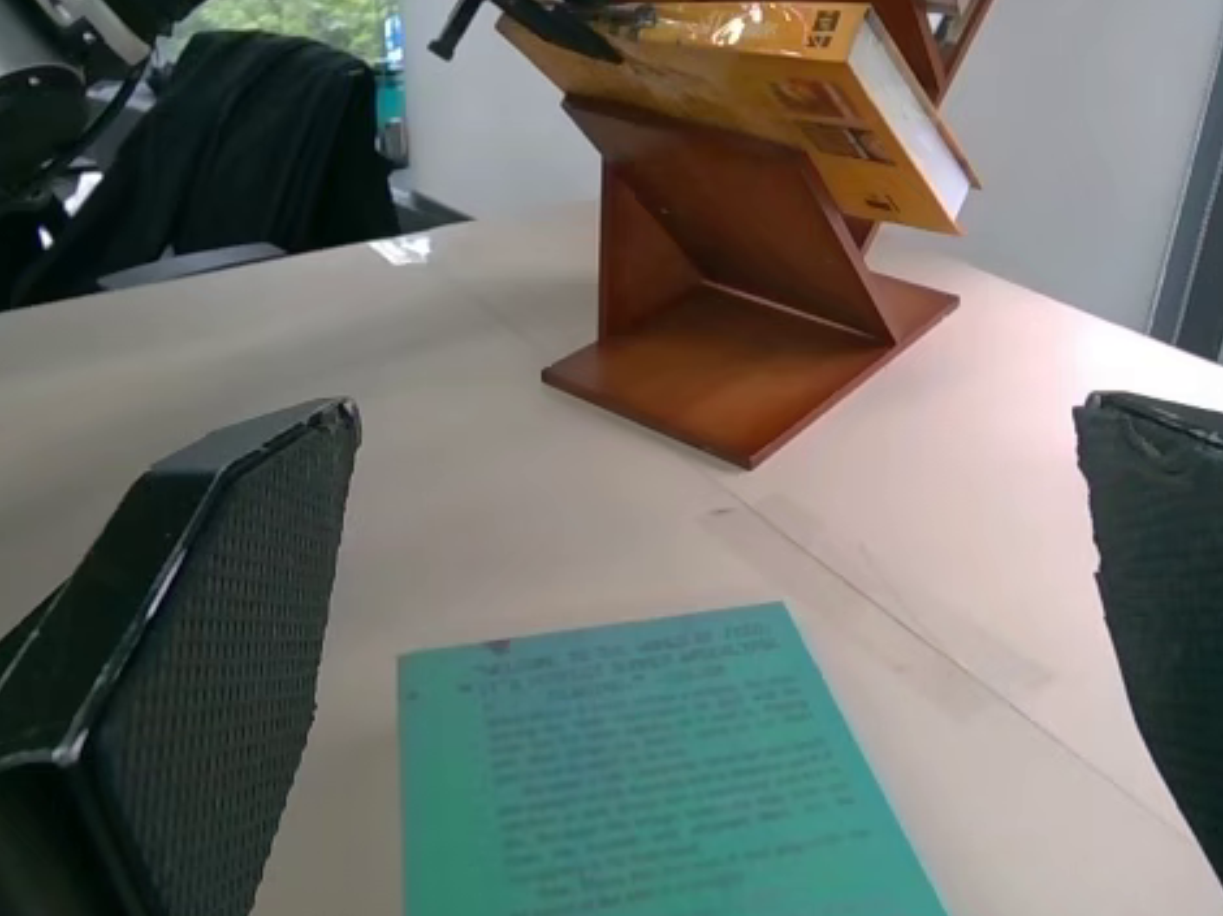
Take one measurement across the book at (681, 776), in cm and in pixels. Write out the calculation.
Actual size ≈ 16.2 cm
Opposite edges: (402, 776), (873, 776)
Size in the image = 873 - 402 = 471 px
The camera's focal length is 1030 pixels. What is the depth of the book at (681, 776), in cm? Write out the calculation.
Depth = focal length × actual size / size in the image = 1030 × 16.2 / 471 = 35.4 cm
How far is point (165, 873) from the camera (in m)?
0.063
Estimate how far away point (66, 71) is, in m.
0.410
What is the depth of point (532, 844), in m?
0.329
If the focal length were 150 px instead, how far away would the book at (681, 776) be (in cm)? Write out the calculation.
Depth = focal length × actual size / size in the image = 150 × 16.2 / 471 = 5.2 cm
